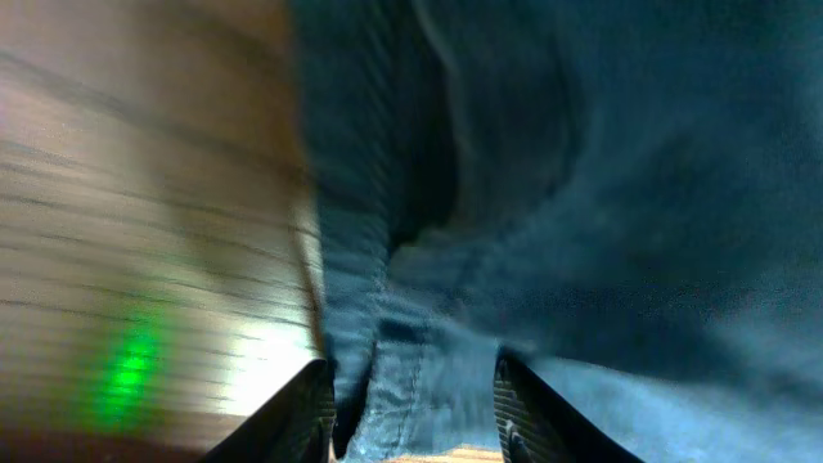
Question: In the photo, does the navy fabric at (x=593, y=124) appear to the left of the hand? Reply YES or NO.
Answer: NO.

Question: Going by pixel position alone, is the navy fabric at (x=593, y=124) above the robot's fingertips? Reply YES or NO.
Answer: YES.

